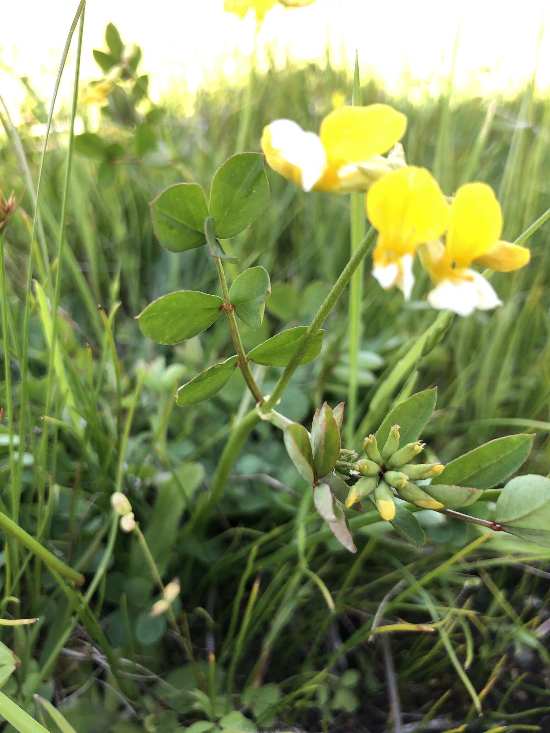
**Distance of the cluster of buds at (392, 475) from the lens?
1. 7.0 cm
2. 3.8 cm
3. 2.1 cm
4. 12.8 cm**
1.

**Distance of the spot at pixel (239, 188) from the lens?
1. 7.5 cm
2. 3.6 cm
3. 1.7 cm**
1.

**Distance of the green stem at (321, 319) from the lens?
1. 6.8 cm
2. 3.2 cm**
1.

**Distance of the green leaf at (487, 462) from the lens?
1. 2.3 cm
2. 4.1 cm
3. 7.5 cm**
3.

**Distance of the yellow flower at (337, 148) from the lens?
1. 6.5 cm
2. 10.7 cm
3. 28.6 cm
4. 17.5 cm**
1.

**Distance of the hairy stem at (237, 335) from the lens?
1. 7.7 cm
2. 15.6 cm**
1.

